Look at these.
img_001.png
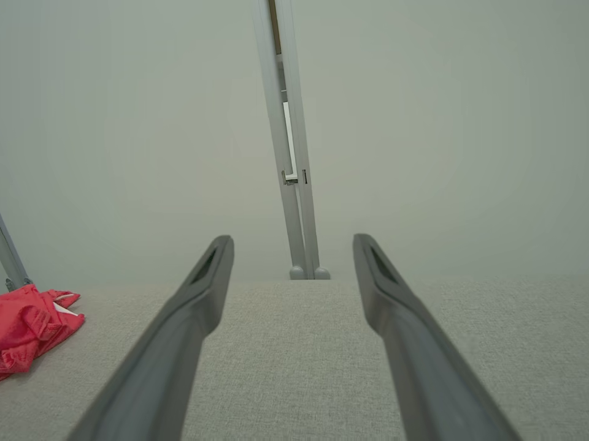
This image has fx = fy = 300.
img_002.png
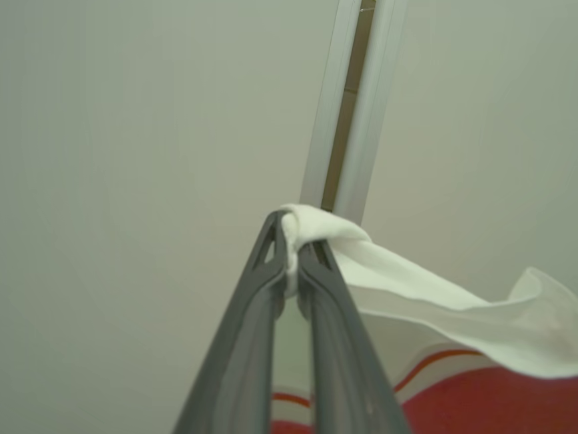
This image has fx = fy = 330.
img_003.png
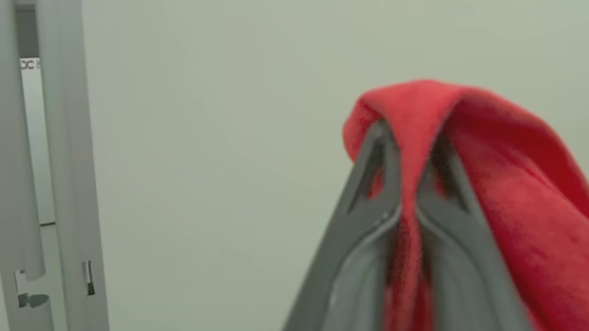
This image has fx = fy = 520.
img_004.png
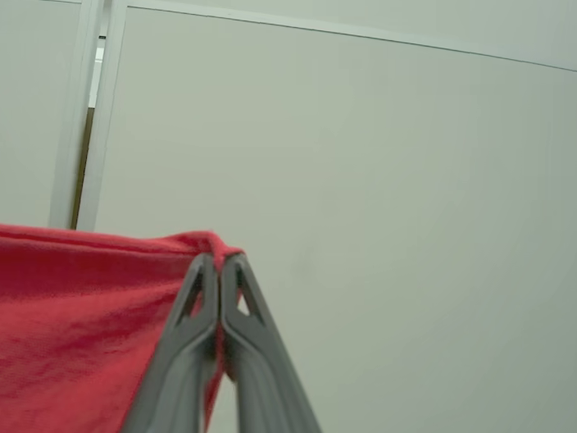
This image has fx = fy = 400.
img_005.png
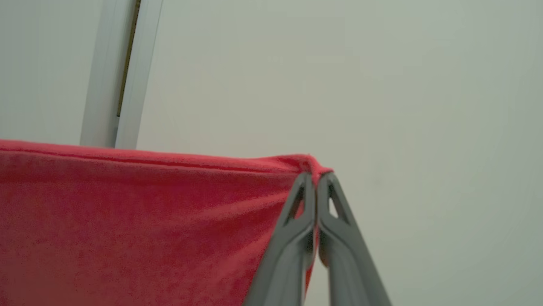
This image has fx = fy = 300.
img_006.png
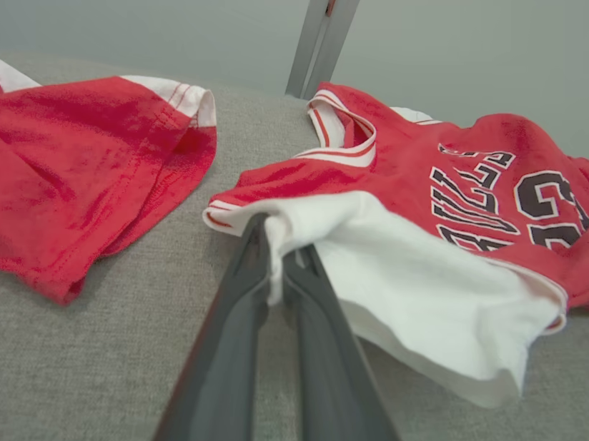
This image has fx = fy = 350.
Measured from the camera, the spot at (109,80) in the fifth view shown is 0.47 meters away.
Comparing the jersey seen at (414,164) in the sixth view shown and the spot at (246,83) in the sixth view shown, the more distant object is the spot at (246,83) in the sixth view shown.
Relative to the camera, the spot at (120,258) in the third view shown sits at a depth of 0.57 meters.
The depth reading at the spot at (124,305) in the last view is 0.15 meters.
